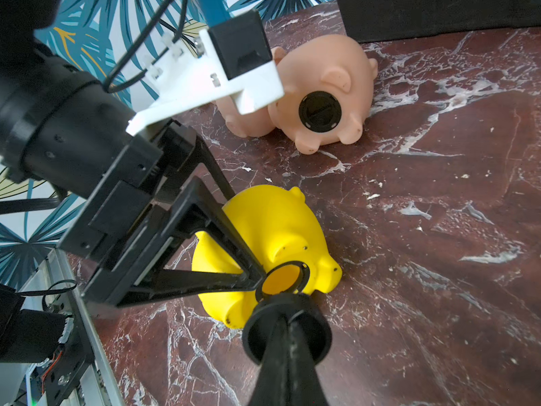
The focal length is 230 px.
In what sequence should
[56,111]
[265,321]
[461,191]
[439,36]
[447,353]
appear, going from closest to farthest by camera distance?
[265,321], [56,111], [447,353], [461,191], [439,36]

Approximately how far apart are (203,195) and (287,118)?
0.17 metres

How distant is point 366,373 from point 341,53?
0.829ft

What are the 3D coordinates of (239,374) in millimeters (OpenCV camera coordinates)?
(-28, 151, 222)

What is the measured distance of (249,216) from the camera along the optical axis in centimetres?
17.2

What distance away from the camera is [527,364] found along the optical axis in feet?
0.43

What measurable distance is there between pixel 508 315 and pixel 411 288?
57 millimetres

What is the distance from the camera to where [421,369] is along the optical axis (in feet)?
0.51

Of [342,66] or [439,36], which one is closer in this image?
[342,66]

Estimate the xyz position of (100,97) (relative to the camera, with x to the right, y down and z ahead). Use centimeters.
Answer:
(-9.2, -5.3, 13.0)

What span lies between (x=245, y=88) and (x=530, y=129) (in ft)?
0.79

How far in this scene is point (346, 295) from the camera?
0.661 feet

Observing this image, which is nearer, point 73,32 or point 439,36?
point 439,36

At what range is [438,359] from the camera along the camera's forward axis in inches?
5.99

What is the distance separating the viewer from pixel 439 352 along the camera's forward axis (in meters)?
0.15

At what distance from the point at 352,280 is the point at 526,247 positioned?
125 mm

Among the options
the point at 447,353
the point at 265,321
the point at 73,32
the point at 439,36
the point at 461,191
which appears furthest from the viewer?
the point at 73,32

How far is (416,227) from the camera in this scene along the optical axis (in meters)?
0.20

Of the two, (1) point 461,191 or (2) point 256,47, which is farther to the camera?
(1) point 461,191

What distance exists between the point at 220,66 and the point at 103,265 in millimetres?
110

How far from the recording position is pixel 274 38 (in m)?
0.53

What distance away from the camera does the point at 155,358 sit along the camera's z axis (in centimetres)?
28.4

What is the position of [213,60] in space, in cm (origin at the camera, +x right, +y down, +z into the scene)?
(-3.1, -7.3, 12.7)
